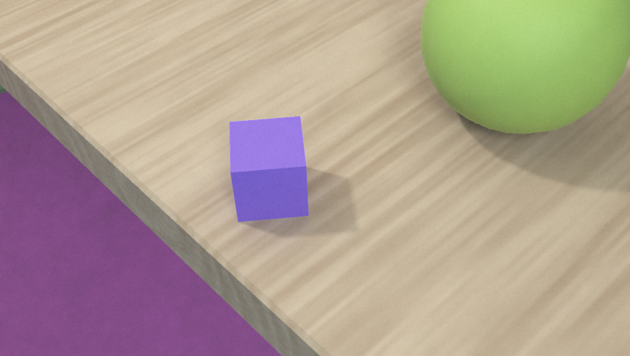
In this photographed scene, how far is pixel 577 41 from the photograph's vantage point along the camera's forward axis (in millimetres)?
257

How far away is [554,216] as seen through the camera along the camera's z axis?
0.278 metres

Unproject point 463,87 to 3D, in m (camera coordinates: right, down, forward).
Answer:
(0.055, -0.034, 0.277)

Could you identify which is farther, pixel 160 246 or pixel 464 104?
pixel 160 246

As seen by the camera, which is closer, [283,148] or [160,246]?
[283,148]

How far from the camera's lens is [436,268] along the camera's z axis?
0.262 metres

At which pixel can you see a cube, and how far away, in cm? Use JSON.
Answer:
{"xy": [268, 168], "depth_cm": 26.1}

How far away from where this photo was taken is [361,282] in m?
0.259

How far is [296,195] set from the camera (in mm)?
272

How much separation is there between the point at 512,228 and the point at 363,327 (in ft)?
0.230

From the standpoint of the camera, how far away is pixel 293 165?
0.861 feet

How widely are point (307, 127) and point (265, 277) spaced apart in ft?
0.259

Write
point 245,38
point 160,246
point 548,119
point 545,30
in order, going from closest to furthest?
point 545,30, point 548,119, point 245,38, point 160,246

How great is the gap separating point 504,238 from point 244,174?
97 millimetres

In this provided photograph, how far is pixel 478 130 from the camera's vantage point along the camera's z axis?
1.021ft

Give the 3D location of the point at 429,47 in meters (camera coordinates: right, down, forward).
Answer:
(0.044, -0.050, 0.286)

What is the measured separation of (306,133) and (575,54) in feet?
0.365

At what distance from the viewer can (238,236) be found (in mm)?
275
